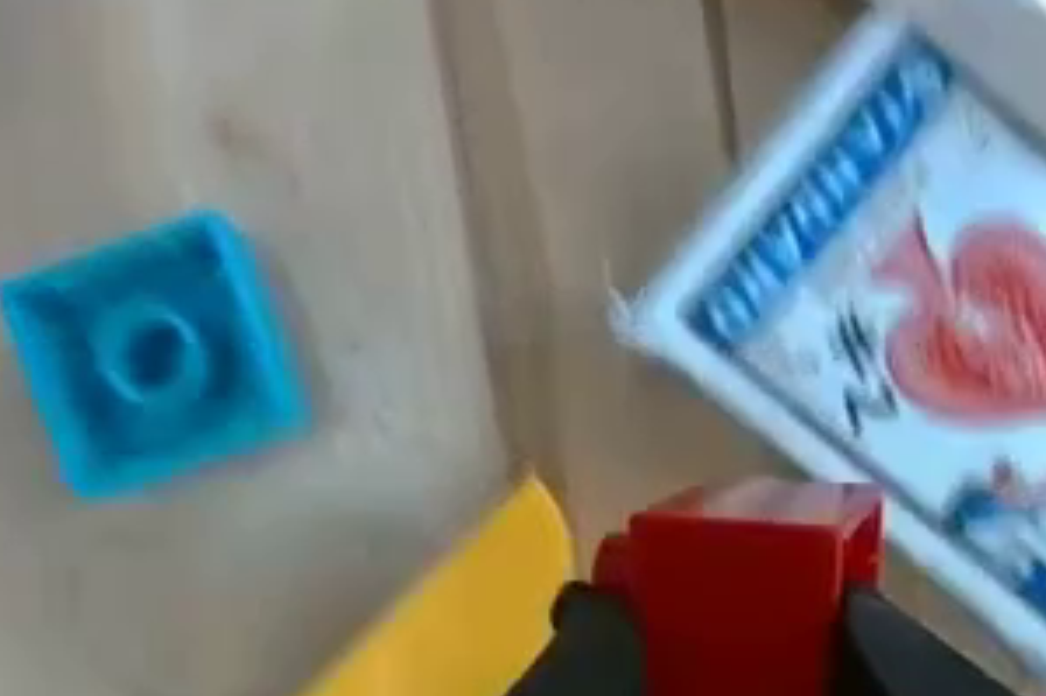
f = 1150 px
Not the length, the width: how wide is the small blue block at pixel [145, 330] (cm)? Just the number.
3.7
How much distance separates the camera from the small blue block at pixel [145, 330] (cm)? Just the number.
16.9
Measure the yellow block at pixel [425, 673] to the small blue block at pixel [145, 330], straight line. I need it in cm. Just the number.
6.5
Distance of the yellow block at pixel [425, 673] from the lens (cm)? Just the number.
16.7
